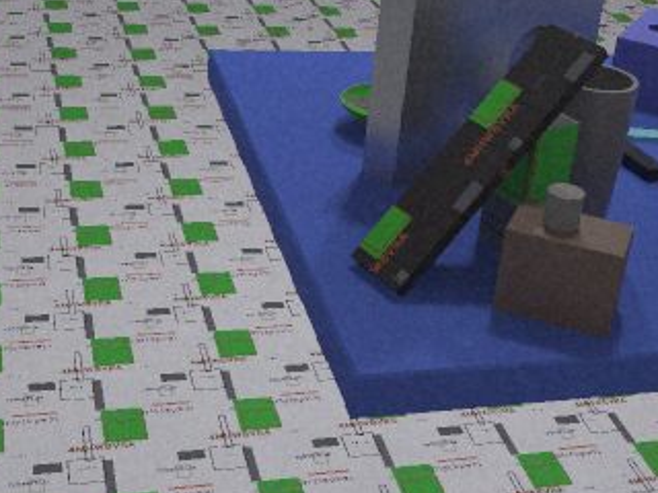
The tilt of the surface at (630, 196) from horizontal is 0°.
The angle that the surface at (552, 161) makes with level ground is 90°.
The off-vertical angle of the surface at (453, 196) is 45°.
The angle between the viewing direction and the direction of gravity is 62°.
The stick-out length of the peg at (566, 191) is 2.1 cm.
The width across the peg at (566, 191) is 2.3 cm.
